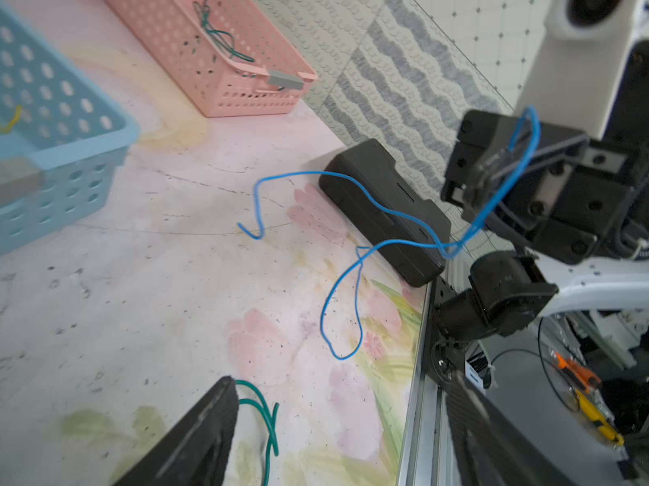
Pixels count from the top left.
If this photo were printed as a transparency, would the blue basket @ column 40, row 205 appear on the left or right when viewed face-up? left
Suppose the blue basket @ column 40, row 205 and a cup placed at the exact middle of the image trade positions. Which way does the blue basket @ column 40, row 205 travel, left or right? right
